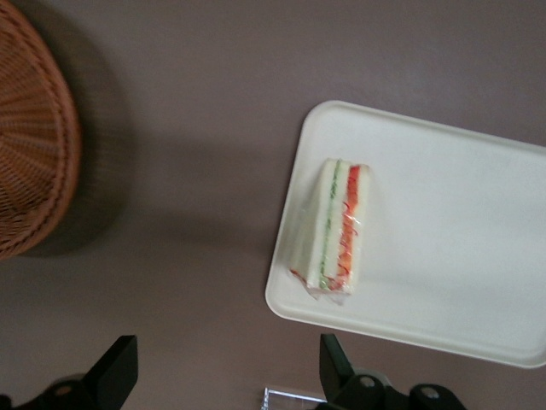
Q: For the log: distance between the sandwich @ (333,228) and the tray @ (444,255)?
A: 17 cm
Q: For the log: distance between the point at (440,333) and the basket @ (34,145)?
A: 54 cm
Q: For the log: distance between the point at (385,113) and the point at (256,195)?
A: 17 cm
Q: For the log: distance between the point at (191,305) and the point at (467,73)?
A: 42 cm
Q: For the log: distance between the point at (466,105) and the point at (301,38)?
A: 19 cm
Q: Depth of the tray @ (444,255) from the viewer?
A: 39 cm
